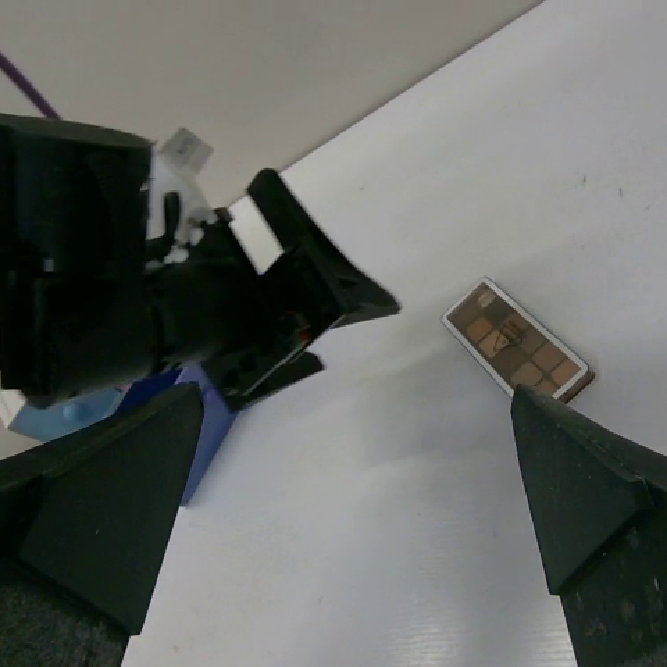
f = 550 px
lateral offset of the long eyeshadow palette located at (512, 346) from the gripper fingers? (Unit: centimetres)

Right: 10.4 centimetres

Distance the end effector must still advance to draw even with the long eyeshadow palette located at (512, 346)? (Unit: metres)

0.166 metres

